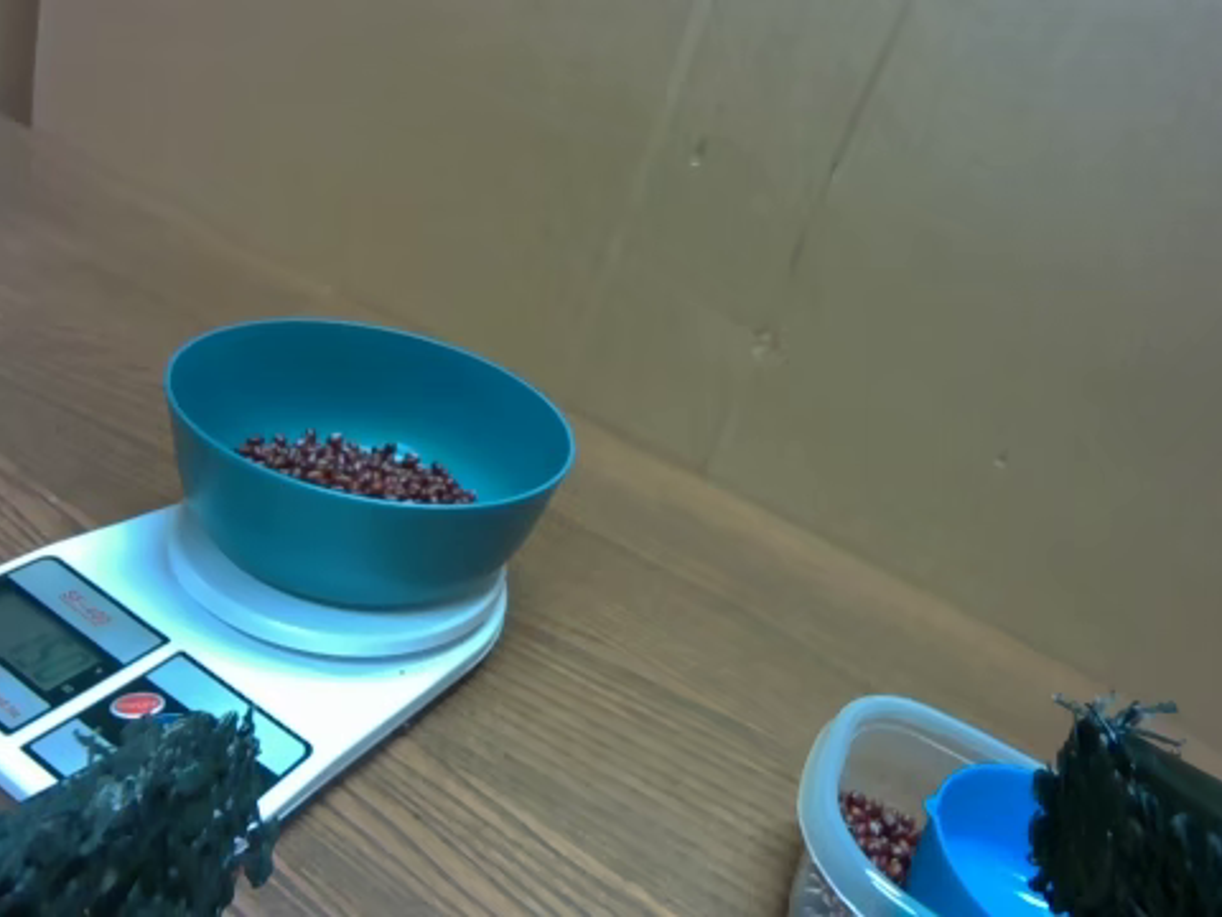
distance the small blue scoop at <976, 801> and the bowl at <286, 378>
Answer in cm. 35 centimetres.
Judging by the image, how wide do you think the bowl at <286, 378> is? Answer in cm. 15 centimetres.
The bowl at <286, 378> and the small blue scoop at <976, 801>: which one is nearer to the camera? The small blue scoop.
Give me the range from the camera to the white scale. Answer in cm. 30 centimetres.
